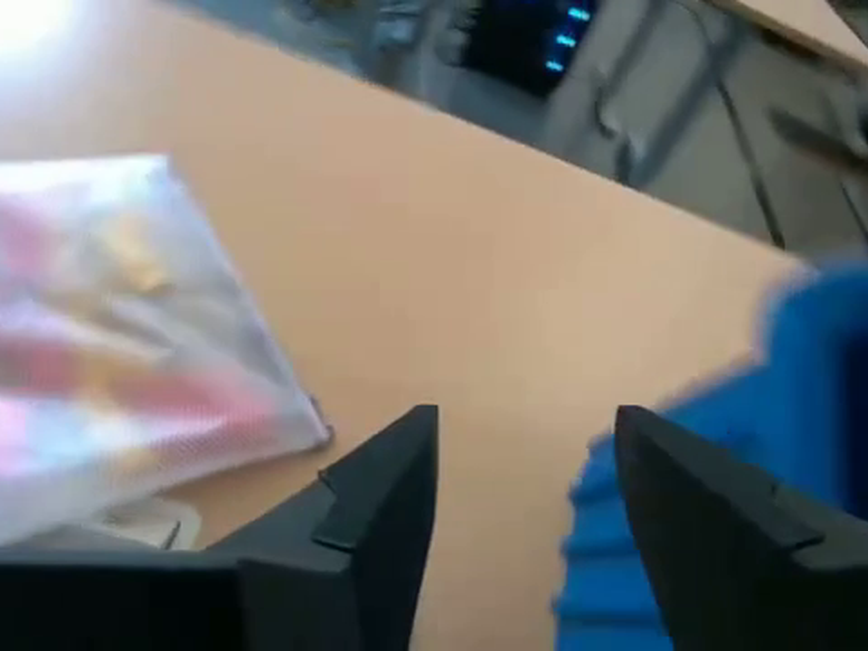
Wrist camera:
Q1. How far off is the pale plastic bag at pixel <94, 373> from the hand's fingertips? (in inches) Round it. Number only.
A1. 15

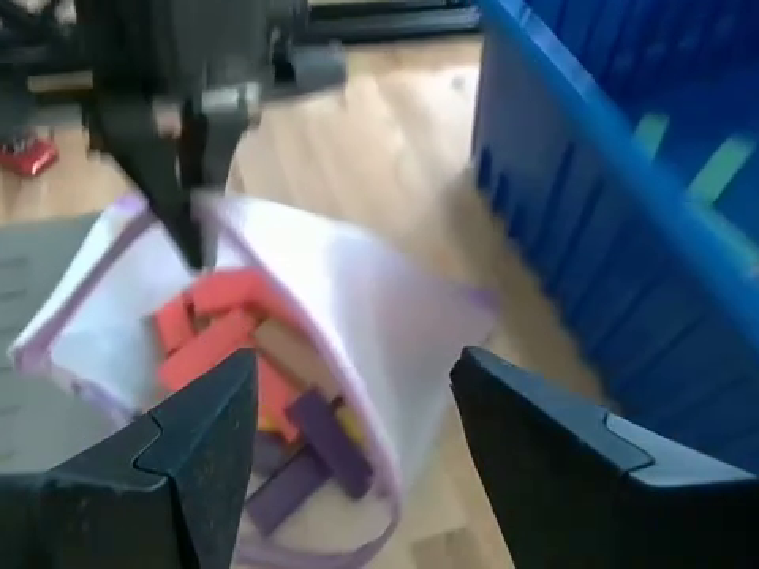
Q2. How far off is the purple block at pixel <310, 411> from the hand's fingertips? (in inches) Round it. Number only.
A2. 9

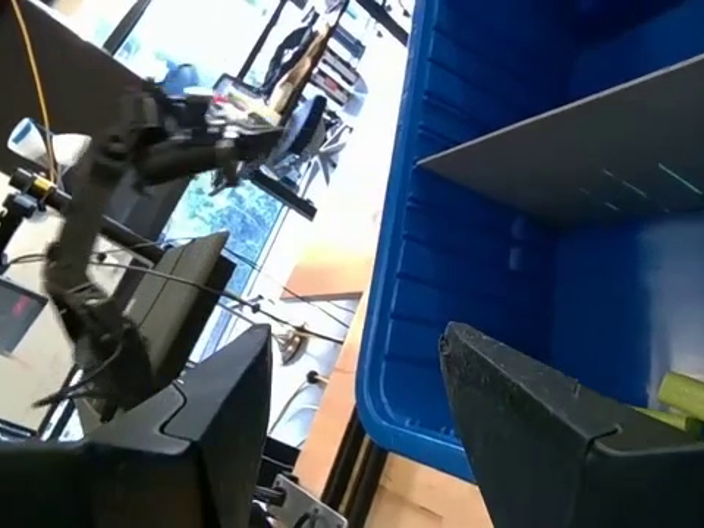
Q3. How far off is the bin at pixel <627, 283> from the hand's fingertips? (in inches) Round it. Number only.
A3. 15

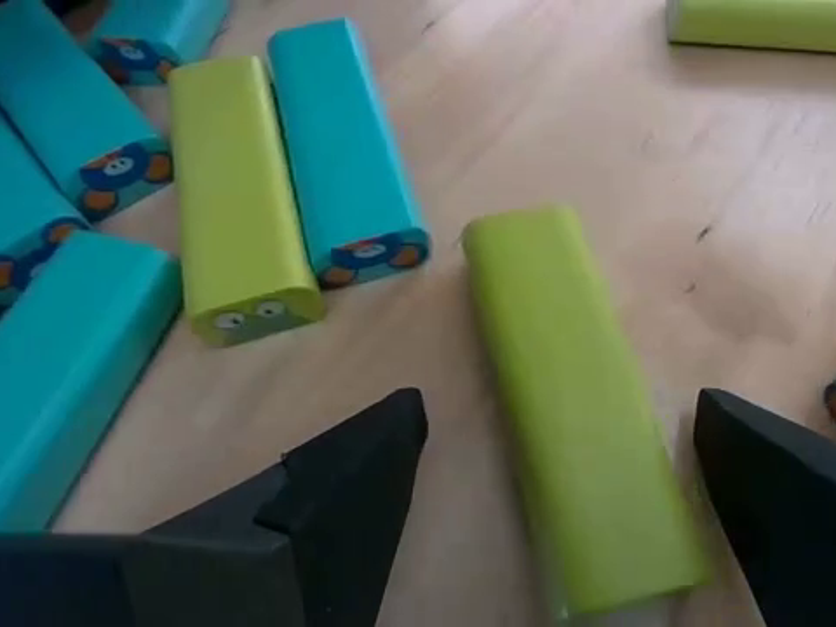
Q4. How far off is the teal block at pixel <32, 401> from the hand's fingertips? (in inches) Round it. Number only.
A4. 4

